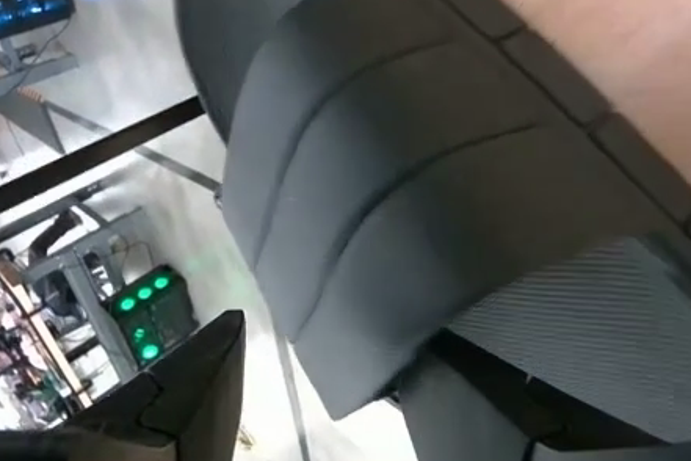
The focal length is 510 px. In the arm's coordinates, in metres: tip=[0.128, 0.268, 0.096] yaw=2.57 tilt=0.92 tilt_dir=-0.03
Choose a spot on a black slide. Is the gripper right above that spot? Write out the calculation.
Black slide: pixel (398, 146)
Going straight down, the gripper lands at: (328, 331)
Gap right in the image ≈ -0.002 m
Gap up in the image ≈ 0.039 m
Image right, in the arm's axes = (cos(yaw), sin(yaw)) = (cos(2.57), sin(2.57)) = (-0.841, 0.541)
Image up, in the arm's axes = (-sin(yaw), cos(yaw)) = (-0.541, -0.841)
Move = gap right * image right + gap up * image up = -0.002 * (-0.841, 0.541) + 0.039 * (-0.541, -0.841) = (-0.019, -0.034) m
New position = tip + move = (0.128, 0.268) + (-0.019, -0.034) = (0.109, 0.234) m
Length of the move = sqrt((-0.019)^2 + (-0.034)^2) = 0.039 m
Lined up (within 0.02 m)? 0.039 >= 0.02, so no
